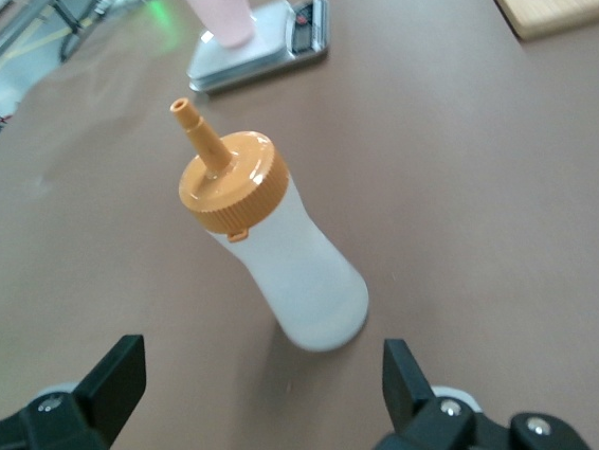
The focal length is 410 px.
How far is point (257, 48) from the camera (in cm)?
53.8
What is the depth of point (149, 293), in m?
0.384
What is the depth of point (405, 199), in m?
0.343
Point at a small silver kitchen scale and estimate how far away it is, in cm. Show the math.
Location: (290, 37)
Opposite edges: (189, 64), (328, 20)
Size in the image = √((328 - 189)² + (64 - 20)²) = 146 px
True size ≈ 20.4 cm
Depth = focal length × true size / size in the image = 410 × 20.4 / 146 = 57.3 cm
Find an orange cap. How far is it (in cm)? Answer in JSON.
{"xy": [234, 182], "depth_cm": 18.4}
